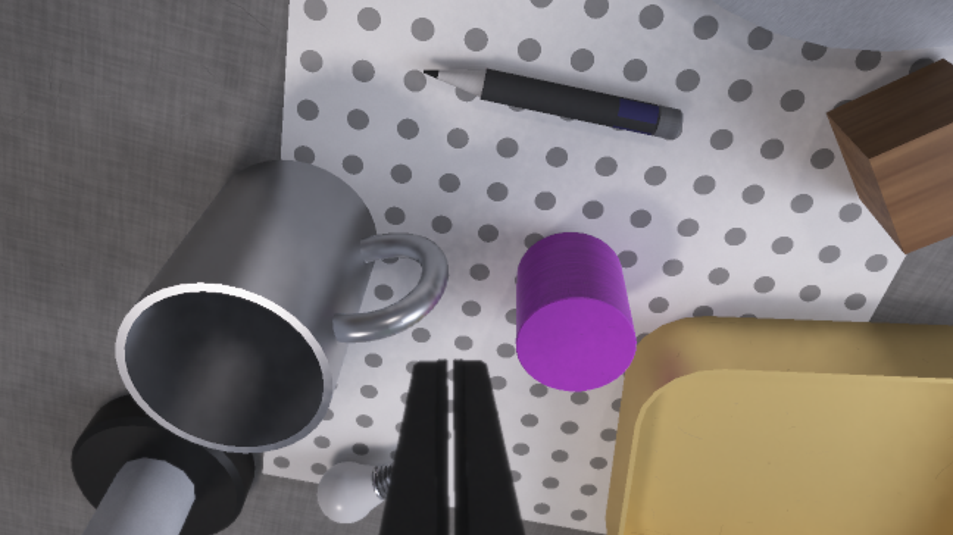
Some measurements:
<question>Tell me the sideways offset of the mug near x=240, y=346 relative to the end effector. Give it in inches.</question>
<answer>Left: 3.4 in</answer>
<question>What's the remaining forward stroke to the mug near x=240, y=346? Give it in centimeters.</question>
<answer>12.7 cm</answer>
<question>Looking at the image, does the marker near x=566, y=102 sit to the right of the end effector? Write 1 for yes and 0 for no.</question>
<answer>1</answer>
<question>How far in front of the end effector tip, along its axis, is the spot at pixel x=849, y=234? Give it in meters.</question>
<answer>0.153 m</answer>
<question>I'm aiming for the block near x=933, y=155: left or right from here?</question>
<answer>Right</answer>
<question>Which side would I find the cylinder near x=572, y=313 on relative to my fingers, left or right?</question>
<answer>Right</answer>
